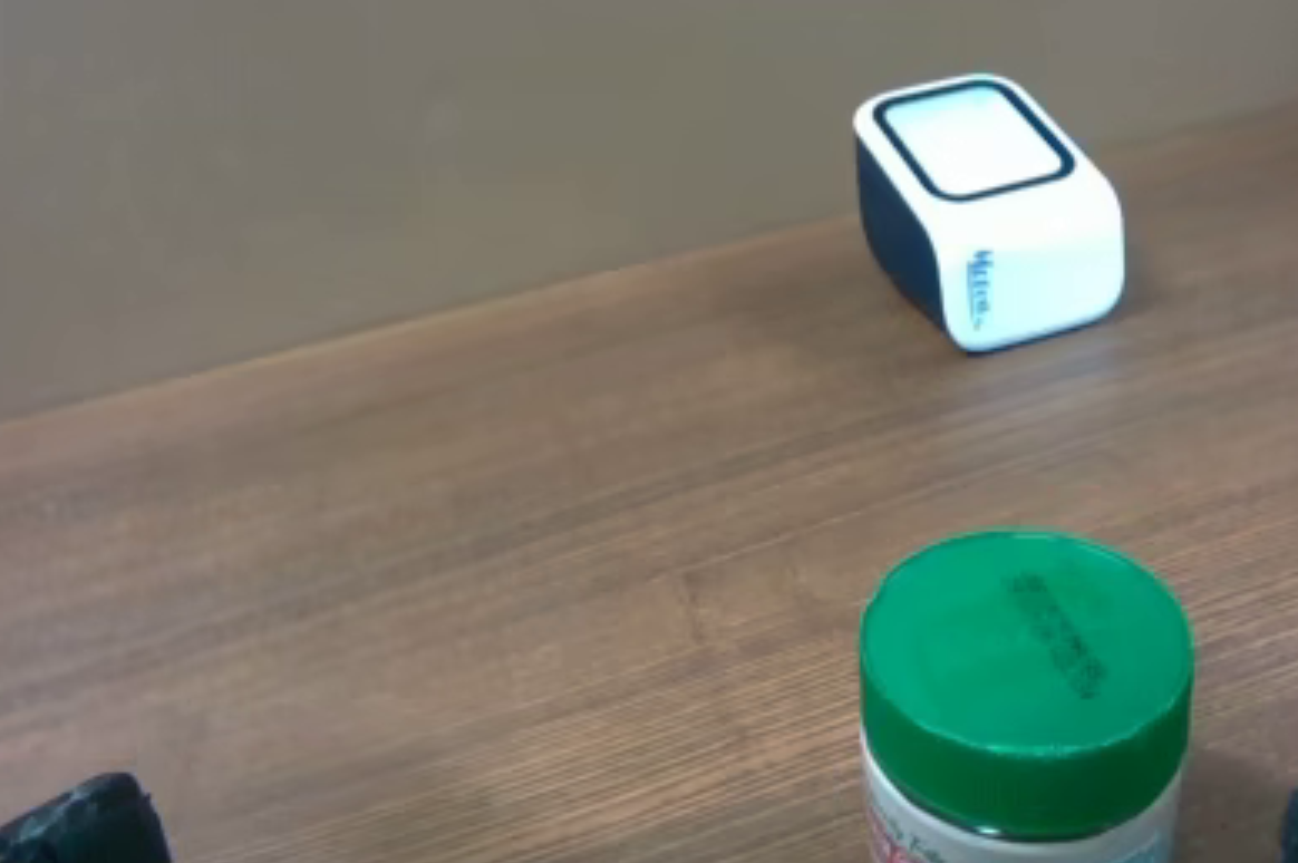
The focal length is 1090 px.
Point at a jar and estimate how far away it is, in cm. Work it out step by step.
Position in the image: (1028, 647)
Edges: (864, 765), (1179, 765)
Size in pixels = 1179 − 864 = 315 px
Physical size ≈ 5.9 cm
Depth = focal length × physical size ÷ size in pixels = 1090 × 5.9 ÷ 315 = 20.4 cm
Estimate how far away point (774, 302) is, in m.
0.551
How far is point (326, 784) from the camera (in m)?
0.318
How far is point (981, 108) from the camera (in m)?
0.505
